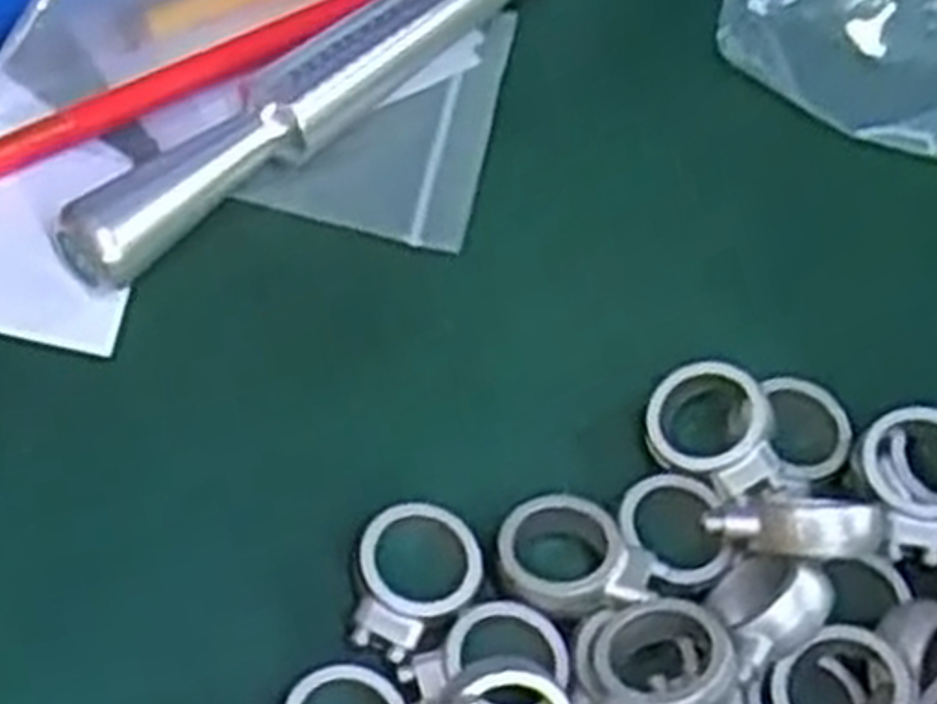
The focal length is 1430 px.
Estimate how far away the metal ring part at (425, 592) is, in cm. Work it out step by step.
Opposite edges: (404, 501), (404, 661)
Actual size ≈ 3.3 cm
Size in pixels = 661 - 501 = 160 px
Depth = focal length · actual size / size in pixels = 1430 · 3.3 / 160 = 29.5 cm
